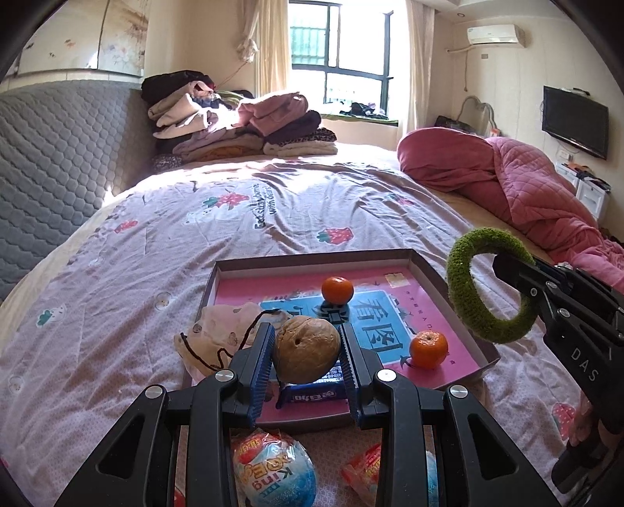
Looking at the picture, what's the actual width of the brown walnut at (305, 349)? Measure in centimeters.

2.8

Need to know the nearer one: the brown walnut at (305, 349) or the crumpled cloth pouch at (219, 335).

brown walnut

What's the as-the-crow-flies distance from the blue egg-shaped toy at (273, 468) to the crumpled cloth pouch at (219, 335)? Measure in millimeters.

96

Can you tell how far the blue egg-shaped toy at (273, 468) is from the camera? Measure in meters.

0.106

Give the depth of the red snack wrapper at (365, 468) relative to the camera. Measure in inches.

4.4

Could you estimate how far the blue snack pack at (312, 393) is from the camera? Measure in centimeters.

17.7

